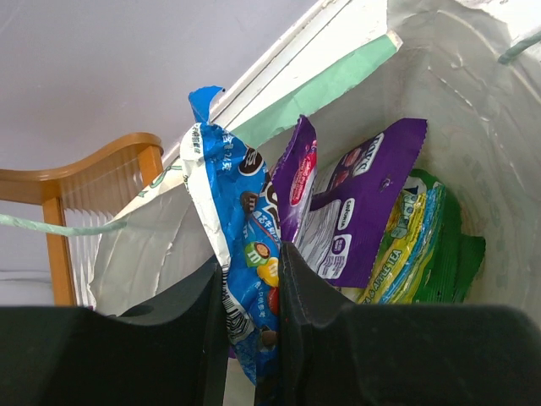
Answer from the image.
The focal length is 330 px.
**Question:** Find how much deeper the spot at <181, 135> is than the spot at <480, 242> in this image. Give it in inches. Reply in plain English.
**Answer:** With the spot at <480, 242> set to zero depth, the spot at <181, 135> sits at 10.4 inches.

**Question:** Where along the depth axis is the spot at <522, 142>, counting from the camera, in inches? Reply in plain English.
**Answer:** In this image, the depth of the spot at <522, 142> is roughly 5.2 inches.

**Question:** Check the photo: how much farther is the spot at <84, 272> than the spot at <519, 234>, in inches? Reply in plain English.
**Answer:** Depth-wise, the spot at <84, 272> exceeds the spot at <519, 234> by 6.2 inches.

**Question:** So how far away from us is the spot at <63, 208> in this picture, in inches? Reply in plain English.
**Answer:** The camera sees the spot at <63, 208> at a depth of 13.0 inches.

**Question:** The spot at <84, 272> is how far from the spot at <8, 193>, in inches? Reply in plain English.
**Answer:** The spot at <8, 193> and the spot at <84, 272> are 3.8 inches apart.

**Question:** How far from the camera would you say the spot at <8, 193> is, in inches? Reply in plain English.
**Answer:** The spot at <8, 193> appears at a camera distance of 11.5 inches.

